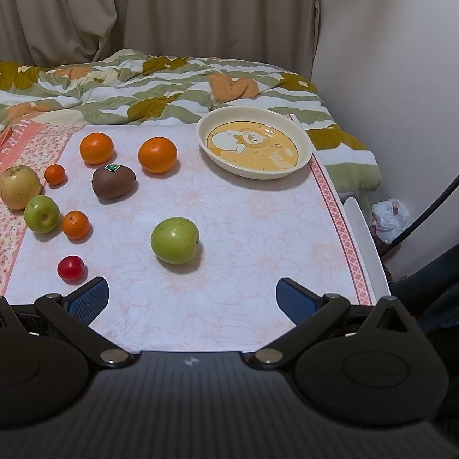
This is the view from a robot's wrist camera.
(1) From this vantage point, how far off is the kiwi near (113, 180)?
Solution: 13.9 inches
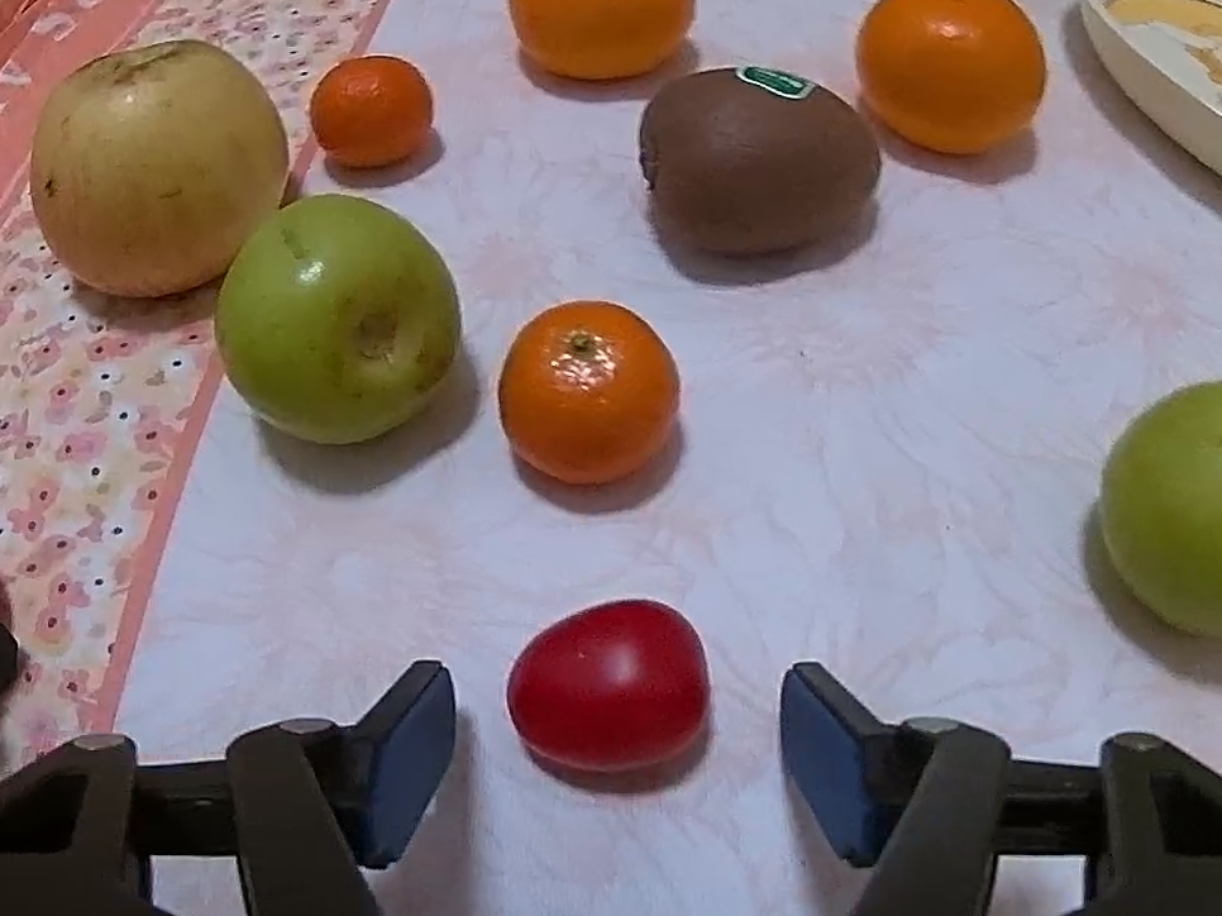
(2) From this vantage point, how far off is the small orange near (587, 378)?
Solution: 7.2 inches
